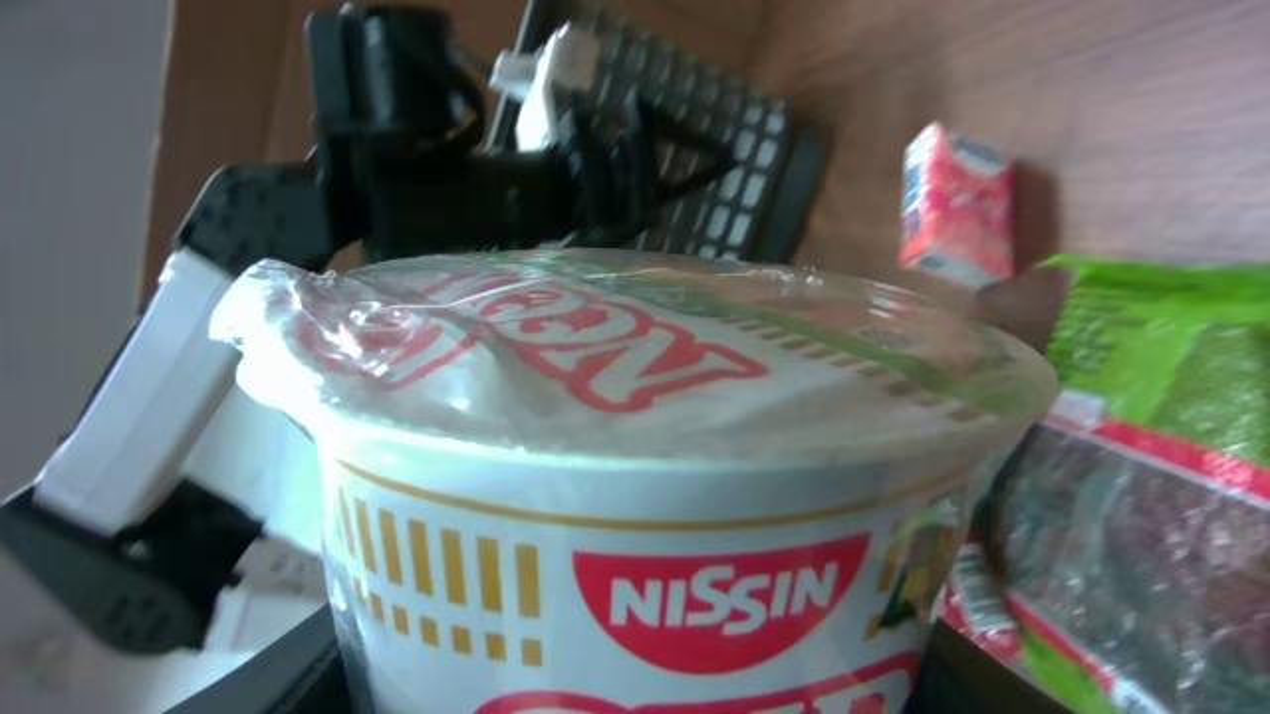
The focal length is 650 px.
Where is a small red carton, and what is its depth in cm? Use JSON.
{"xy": [959, 175], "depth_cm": 32.1}
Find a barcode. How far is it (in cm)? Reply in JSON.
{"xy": [989, 617], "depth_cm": 24.5}
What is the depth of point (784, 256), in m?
0.602
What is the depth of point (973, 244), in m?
0.315
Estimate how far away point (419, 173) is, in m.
0.336
